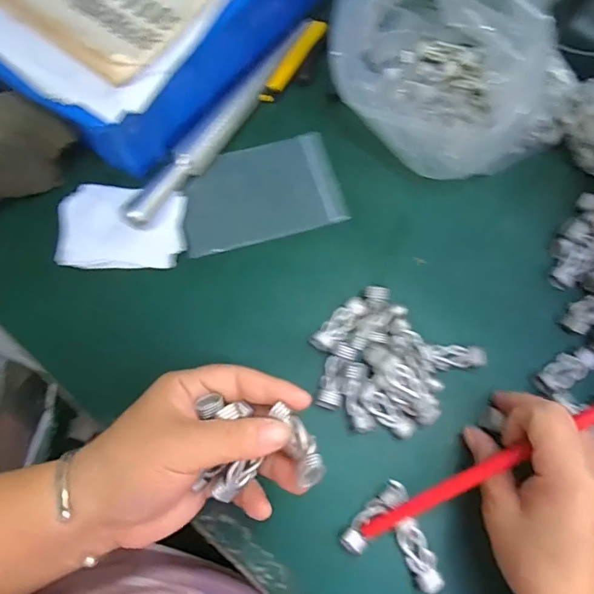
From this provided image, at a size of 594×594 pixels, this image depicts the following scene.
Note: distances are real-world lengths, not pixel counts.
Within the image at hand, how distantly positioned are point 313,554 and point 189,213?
0.247 metres

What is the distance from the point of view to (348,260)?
362 millimetres

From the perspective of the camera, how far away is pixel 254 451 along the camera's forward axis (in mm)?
232

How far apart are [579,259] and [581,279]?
0.016m

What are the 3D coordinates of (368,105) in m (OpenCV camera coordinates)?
(0.053, -0.142, 0.343)

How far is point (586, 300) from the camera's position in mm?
337

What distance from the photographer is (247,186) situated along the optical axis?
360 mm

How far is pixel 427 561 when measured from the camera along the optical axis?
0.282 meters

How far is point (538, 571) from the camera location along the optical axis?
0.233 m

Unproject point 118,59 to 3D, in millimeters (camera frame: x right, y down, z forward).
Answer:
(-103, -138, 268)

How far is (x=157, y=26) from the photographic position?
28.5 centimetres

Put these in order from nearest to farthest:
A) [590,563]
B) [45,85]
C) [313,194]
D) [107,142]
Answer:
[590,563] < [45,85] < [107,142] < [313,194]

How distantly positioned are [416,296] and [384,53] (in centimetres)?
19.5

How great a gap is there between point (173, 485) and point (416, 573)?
16.5 cm

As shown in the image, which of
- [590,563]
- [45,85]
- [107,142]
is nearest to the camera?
[590,563]

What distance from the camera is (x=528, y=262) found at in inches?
13.76

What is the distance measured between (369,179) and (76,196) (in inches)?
8.72

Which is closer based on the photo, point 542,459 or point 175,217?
point 542,459

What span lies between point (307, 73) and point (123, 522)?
35.0 cm

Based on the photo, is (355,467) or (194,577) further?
(194,577)

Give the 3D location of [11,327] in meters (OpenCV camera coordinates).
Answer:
(-0.210, 0.023, 0.340)

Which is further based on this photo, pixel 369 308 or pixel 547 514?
pixel 369 308

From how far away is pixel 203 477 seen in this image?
9.92 inches
